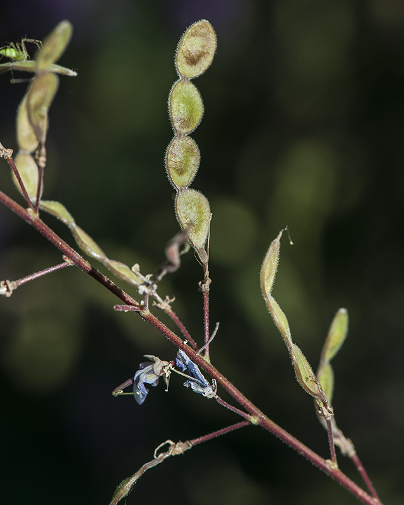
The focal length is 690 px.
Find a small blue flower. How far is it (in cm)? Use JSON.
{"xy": [195, 376], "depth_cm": 7.5}
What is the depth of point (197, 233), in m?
0.078
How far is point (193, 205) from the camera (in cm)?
7.7
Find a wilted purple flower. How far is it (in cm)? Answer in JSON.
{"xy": [149, 376], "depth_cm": 7.5}
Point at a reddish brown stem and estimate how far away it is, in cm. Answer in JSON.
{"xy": [206, 322], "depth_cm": 7.5}
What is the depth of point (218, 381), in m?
0.074
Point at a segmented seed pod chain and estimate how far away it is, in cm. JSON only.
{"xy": [186, 124], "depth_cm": 7.7}
